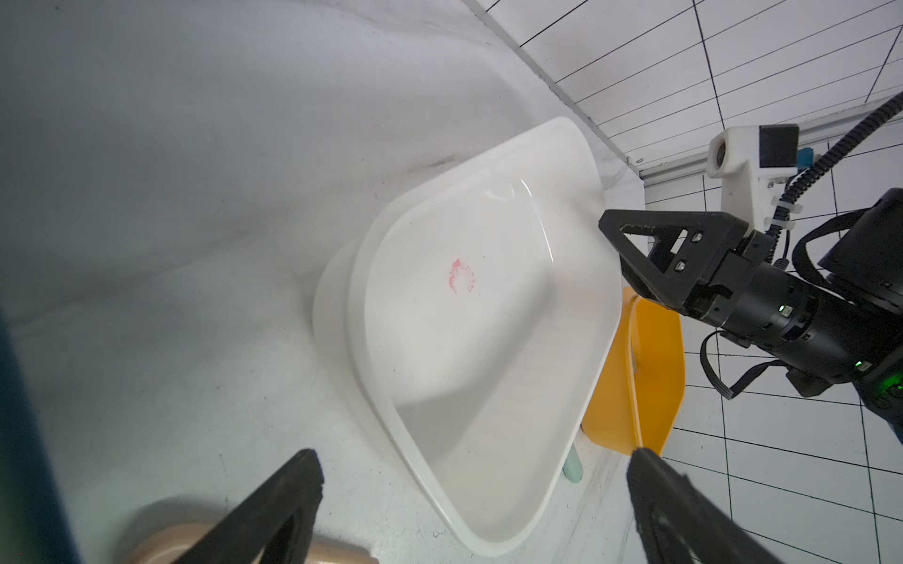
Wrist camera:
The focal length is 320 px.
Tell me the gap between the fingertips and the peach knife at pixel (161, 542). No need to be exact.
That's about 0.11m.
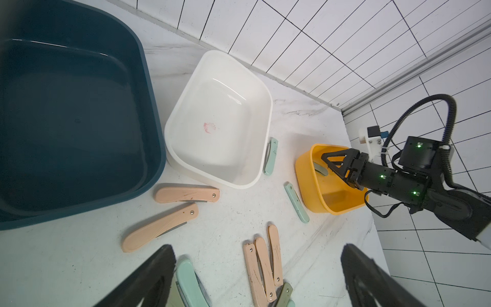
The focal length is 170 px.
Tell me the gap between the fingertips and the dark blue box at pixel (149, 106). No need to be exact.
That's about 0.23m.
